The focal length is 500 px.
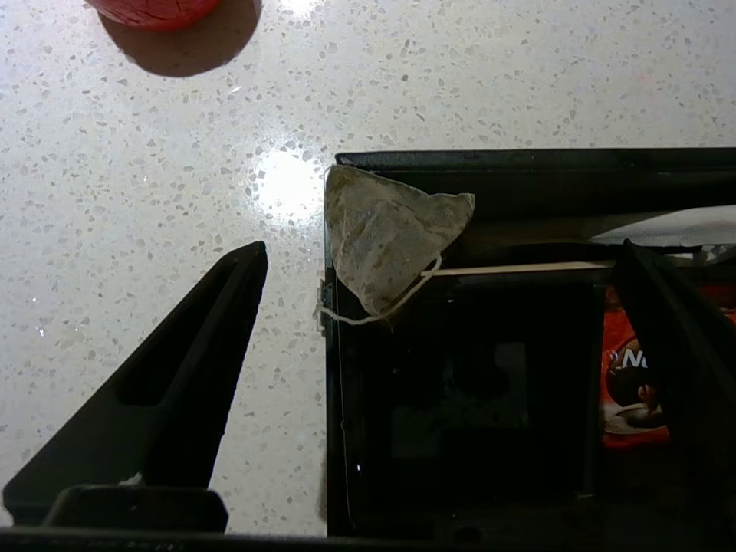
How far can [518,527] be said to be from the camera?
0.516ft

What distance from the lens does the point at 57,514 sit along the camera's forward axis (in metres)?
0.060

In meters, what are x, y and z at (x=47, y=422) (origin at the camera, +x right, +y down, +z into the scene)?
(-0.144, 0.067, 0.231)

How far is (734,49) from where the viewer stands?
240mm

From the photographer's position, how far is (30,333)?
234 millimetres

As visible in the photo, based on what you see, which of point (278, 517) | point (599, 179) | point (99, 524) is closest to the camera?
point (99, 524)

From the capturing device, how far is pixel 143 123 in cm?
24.0

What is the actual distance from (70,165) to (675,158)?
0.826 feet

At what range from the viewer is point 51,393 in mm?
231

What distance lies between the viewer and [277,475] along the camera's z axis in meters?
0.226

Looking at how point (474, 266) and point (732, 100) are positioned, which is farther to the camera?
point (732, 100)

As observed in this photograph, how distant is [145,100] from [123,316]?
4.03 inches

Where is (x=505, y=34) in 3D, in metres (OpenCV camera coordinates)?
(0.069, -0.120, 0.241)

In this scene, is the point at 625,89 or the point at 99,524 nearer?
the point at 99,524

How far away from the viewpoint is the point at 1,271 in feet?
0.774

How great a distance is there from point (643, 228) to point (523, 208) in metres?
0.048

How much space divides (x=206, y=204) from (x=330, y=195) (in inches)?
4.68

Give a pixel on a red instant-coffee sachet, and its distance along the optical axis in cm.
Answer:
(632,382), 18.5 cm
